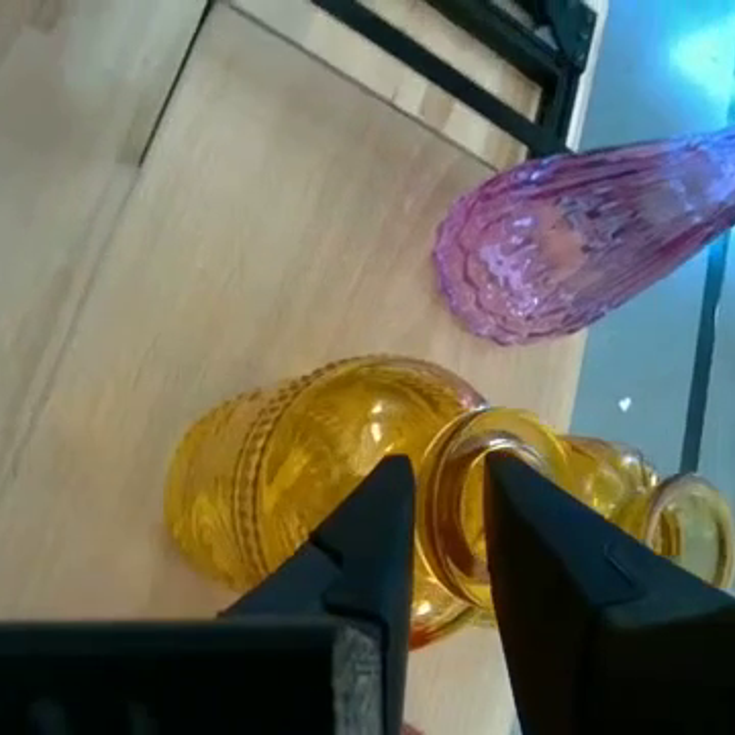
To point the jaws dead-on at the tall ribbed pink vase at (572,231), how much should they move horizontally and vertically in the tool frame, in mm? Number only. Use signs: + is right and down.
(50, -21)

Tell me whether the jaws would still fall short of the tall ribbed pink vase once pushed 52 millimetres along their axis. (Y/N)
Y

